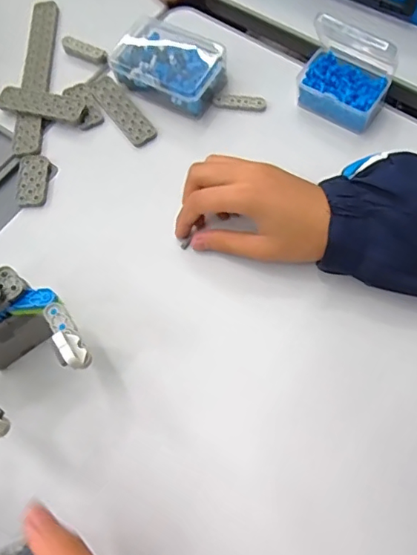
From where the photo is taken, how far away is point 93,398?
37.5 centimetres

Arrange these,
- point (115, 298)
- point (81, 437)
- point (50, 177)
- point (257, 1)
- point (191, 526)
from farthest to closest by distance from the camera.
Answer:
point (257, 1) → point (50, 177) → point (115, 298) → point (81, 437) → point (191, 526)

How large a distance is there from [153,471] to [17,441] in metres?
0.105

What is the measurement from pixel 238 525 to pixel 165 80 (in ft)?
1.253

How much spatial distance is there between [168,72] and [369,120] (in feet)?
0.614

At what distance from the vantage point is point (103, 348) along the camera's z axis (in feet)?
1.291

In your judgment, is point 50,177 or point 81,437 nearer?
point 81,437

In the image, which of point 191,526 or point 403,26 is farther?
point 403,26

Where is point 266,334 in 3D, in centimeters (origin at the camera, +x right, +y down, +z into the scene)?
(4.5, 4.4, 38.4)

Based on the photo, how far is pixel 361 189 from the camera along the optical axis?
369 mm

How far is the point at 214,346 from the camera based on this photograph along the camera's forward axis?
0.385 meters

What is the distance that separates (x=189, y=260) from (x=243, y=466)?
0.168 meters

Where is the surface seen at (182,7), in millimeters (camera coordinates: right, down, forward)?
(-26, -277, 539)

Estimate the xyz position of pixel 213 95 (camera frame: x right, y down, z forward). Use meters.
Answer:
(0.005, -0.169, 0.479)

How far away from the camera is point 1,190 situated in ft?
1.514

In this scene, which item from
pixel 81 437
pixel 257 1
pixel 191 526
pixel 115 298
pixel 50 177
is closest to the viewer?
pixel 191 526

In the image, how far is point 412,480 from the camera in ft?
1.084

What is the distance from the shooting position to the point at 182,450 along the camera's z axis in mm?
352

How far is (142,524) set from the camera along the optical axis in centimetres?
32.8

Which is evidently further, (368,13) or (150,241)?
(368,13)

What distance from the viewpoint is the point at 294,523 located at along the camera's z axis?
0.329 metres

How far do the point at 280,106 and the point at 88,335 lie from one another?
0.272 m

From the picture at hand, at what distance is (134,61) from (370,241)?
0.280 m
